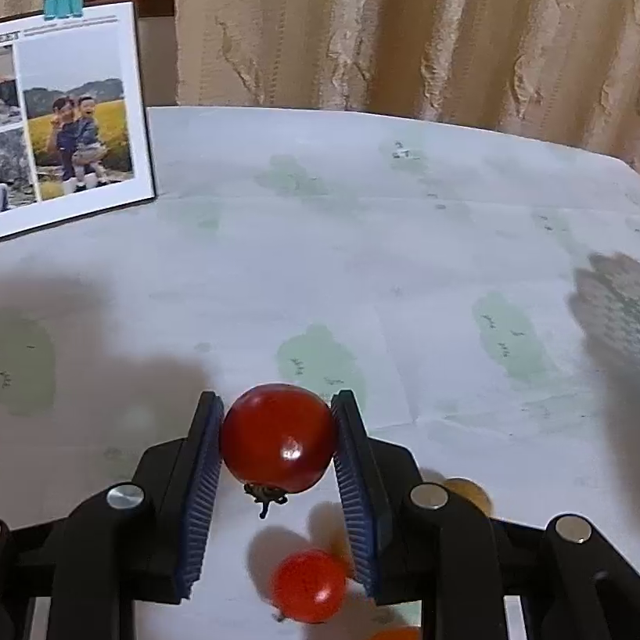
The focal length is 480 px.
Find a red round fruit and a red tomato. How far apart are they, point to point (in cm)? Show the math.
Red round fruit: at (279, 435), depth ≈ 11.4 cm
Red tomato: at (310, 583), depth ≈ 14.1 cm
Gap across the image ≈ 6.6 cm
Depth gap = 14.1 - 11.4 = 2.7 cm
Distance = √(gap across the image² + depth gap²) = √(6.6² + 2.7²) = 7.1 cm
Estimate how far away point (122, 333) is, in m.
0.242
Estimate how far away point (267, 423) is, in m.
0.116
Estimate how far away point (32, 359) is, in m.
0.223
